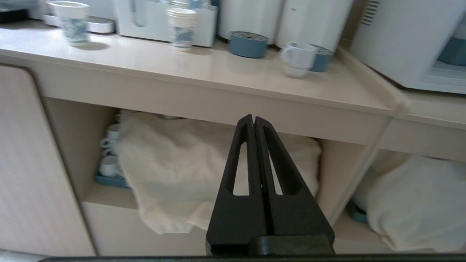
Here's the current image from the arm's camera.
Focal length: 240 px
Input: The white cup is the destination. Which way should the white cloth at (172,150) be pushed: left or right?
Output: right
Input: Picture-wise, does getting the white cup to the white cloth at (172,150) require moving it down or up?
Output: down
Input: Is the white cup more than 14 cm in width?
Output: nope
